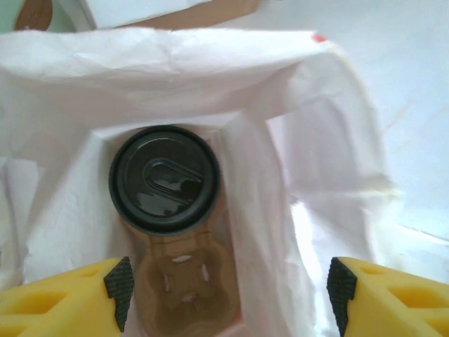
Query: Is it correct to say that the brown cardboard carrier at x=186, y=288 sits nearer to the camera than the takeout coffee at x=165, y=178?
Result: No.
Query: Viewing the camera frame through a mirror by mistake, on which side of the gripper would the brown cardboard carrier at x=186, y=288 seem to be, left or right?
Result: Right.
